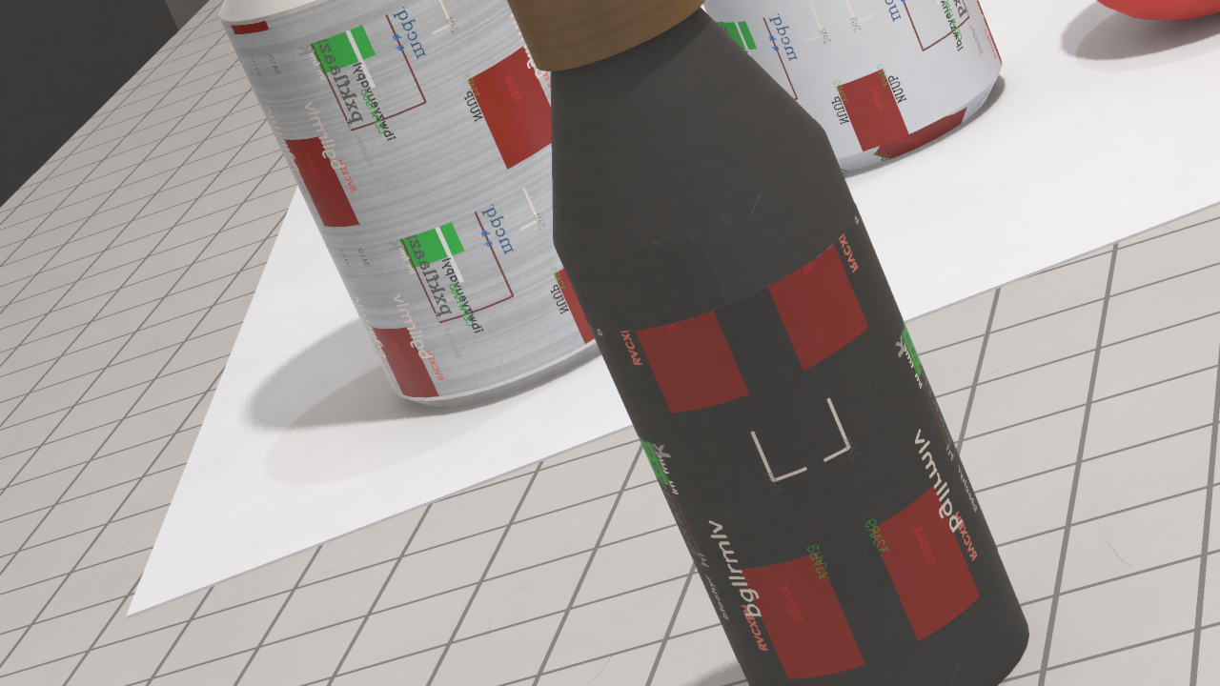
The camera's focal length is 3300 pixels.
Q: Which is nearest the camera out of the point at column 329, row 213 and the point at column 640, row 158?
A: The point at column 640, row 158.
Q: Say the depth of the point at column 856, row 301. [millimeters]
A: 529 mm.
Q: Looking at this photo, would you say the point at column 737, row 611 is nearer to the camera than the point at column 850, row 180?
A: Yes.
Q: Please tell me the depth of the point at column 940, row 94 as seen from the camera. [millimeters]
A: 829 mm.
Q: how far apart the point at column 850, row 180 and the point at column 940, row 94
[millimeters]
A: 31 mm.
